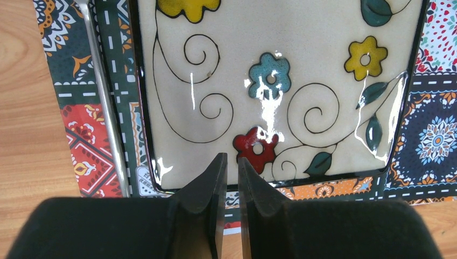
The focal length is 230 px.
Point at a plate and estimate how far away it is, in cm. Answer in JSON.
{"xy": [273, 81], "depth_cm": 18.1}
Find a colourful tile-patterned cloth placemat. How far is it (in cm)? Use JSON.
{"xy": [419, 180], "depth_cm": 24.4}
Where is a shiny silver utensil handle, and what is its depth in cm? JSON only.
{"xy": [103, 94], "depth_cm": 16.5}
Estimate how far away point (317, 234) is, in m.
0.031
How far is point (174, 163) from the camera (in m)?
0.183
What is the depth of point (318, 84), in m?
0.187
